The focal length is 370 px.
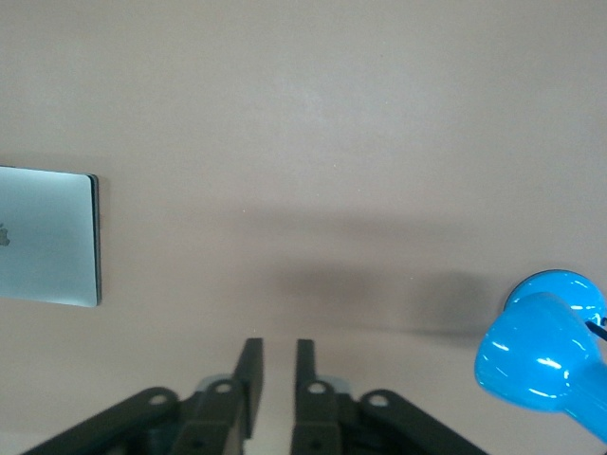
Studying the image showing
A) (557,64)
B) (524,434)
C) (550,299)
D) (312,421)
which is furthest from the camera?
(524,434)

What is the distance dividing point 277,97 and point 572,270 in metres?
0.49

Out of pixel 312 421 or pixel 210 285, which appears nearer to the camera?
pixel 312 421

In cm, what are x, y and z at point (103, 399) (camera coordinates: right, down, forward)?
(-34.8, 29.4, 62.5)

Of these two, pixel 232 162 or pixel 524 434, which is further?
pixel 524 434

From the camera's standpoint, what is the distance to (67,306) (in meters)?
0.59

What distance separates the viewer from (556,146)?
495 mm

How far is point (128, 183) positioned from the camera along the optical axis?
0.55 m

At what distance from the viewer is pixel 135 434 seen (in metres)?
0.10

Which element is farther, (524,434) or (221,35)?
(524,434)

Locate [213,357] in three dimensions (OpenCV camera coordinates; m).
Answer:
(-0.150, 0.210, 0.595)

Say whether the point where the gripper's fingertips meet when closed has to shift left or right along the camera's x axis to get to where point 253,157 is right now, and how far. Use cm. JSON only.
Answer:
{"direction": "left", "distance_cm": 6.4}

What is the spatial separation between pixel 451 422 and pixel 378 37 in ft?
1.95

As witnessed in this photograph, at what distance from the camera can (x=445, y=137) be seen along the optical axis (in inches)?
19.79

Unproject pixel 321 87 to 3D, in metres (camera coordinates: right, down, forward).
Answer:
(0.022, -0.194, 0.501)

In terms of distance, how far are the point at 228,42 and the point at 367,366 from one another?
52.1 centimetres

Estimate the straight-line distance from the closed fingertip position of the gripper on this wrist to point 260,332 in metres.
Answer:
0.43

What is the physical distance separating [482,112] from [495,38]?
93 mm

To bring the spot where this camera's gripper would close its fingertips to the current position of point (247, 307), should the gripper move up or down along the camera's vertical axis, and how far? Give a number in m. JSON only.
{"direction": "down", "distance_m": 0.063}

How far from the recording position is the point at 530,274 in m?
0.53

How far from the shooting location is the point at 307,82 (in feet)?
1.64

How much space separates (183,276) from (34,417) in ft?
1.29

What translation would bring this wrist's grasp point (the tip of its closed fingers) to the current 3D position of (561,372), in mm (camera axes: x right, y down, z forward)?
(219, 56, 131)

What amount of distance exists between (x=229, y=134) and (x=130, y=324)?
34.8cm

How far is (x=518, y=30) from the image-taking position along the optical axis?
47.1cm

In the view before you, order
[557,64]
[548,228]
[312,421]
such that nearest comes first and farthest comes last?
[312,421], [557,64], [548,228]

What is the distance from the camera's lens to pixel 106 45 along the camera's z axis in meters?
0.51
